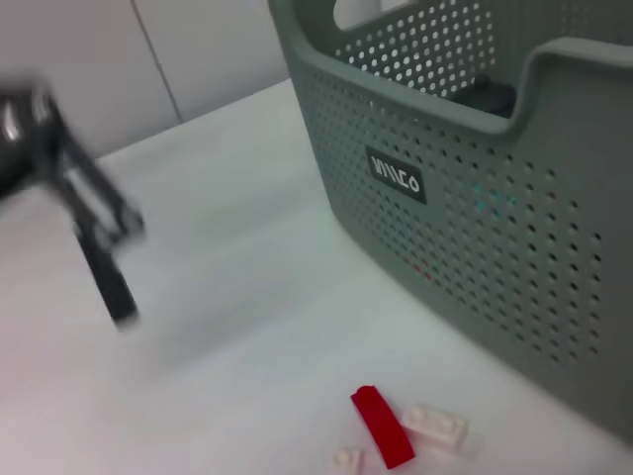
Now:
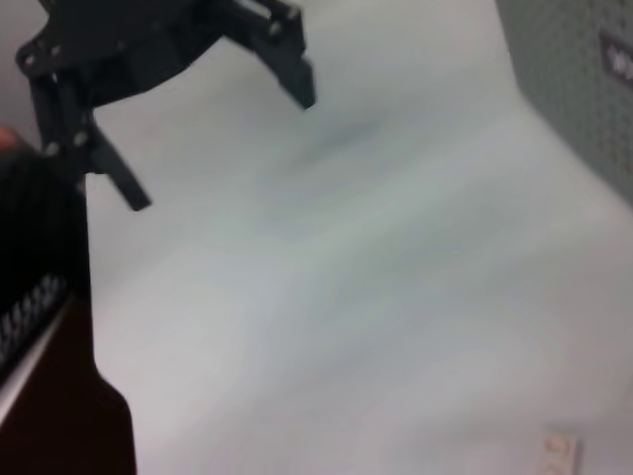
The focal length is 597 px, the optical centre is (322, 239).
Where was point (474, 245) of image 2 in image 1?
[293, 325]
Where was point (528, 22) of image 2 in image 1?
[328, 152]
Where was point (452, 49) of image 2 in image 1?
[288, 191]
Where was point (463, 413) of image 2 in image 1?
[272, 453]
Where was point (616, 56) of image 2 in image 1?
[376, 163]
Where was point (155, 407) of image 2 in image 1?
out of view
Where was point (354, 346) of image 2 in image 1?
[182, 412]
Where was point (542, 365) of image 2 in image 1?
[338, 408]
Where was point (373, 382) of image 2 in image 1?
[196, 439]
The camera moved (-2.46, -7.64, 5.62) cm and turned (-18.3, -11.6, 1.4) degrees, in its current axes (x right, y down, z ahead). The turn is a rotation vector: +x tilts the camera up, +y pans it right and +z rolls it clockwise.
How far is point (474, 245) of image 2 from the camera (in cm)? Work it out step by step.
In image 1: (293, 325)
Lens distortion: small
With the camera's turn undone = (293, 325) rotated by (18.3, 11.6, -1.4) degrees = (416, 131)
Shift in y = 131 − 245 = -114 px
Pixels from centre = 131 − 239 = -108 px
Depth = (focal length × move down − pixels from centre × move ahead) ÷ shift = (597 × (-7.64) − (-108) × 5.62) ÷ (-114) = (-4561.08 − (-606.96)) ÷ (-114) = -3954.12 ÷ (-114) = 34.7 cm
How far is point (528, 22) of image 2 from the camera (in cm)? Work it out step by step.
In image 1: (328, 152)
Lens distortion: small
With the camera's turn undone = (328, 152) rotated by (18.3, 11.6, -1.4) degrees = (454, -67)
Shift in y = -67 − 22 = -89 px
Pixels from centre = -67 − 239 = -306 px
Depth = (focal length × move down − pixels from centre × move ahead) ÷ shift = (597 × (-7.64) − (-306) × 5.62) ÷ (-89) = (-4561.08 − (-1719.72)) ÷ (-89) = -2841.36 ÷ (-89) = 31.9 cm
